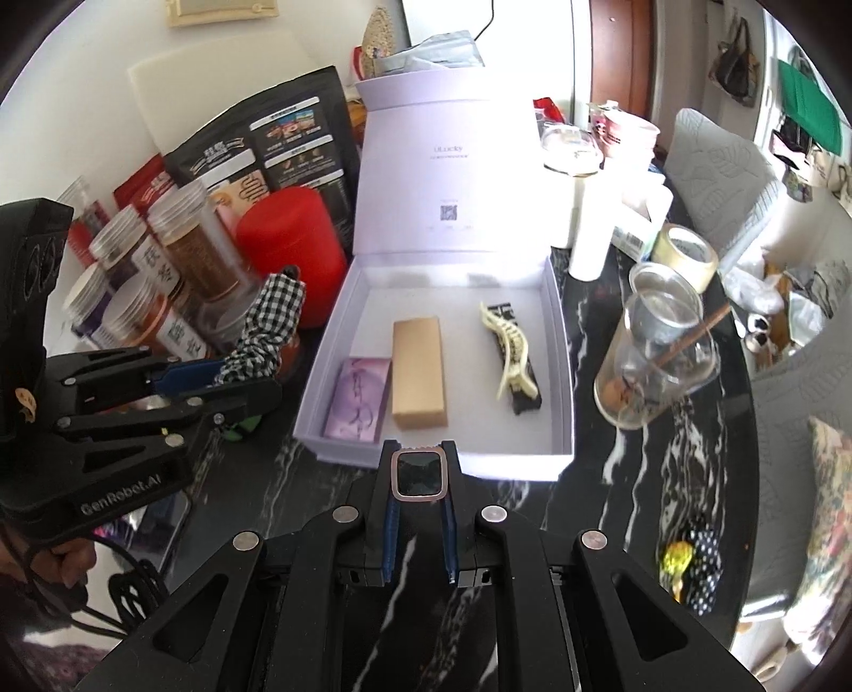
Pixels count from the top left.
Since the tan block seen at (417, 373) won't move, the red canister must go to the right in the image to meet it.
To reach the pink tube, the open lavender box seen at (559, 373) would have to move horizontally in the image, toward the left.
The translation of the purple card seen at (357, 397) that puts it where the pink tube seen at (417, 472) is, in camera coordinates, is 2.3 inches to the right, 0.1 inches down and 8.1 inches back.
versus the red canister, the pink tube in camera depth: closer
versus the pink tube, the tan block seen at (417, 373) in camera depth: farther
Toward the red canister, the open lavender box seen at (559, 373) must move in the image in this vertical direction: up.
